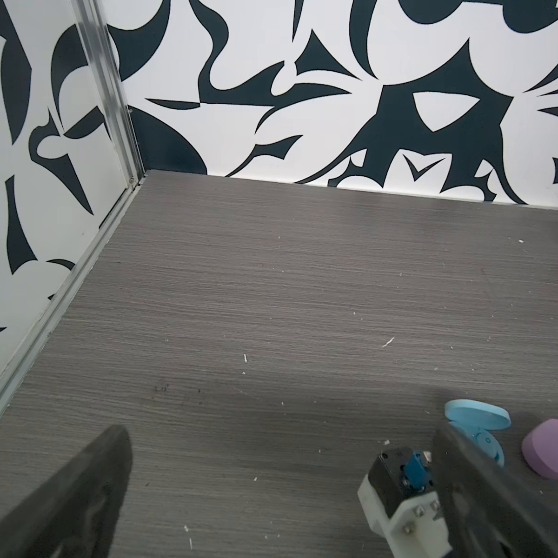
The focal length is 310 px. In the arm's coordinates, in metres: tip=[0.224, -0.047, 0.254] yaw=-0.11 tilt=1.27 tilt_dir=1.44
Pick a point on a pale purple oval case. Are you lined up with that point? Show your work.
Pale purple oval case: at (555, 450)
Where the gripper would land if lowered straight down: (254, 550)
Error right in the image ≈ 0.292 m
Error up in the image ≈ 0.070 m
Image right, in the arm's axes = (cos(yaw), sin(yaw)) = (cos(-0.11), sin(-0.11)) = (0.994, -0.110)
Image up, in the arm's axes = (-sin(yaw), cos(yaw)) = (0.110, 0.994)
Move = error right * image right + error up * image up = 0.292 * (0.994, -0.110) + 0.070 * (0.110, 0.994) = (0.298, 0.037) m
Goal = tip + move = (0.224, -0.047) + (0.298, 0.037) = (0.522, -0.010) m
Distance to move = sqrt(0.298^2 + 0.037^2) = 0.300 m
Lined up (within 0.02 m)? 0.300 >= 0.02, so no
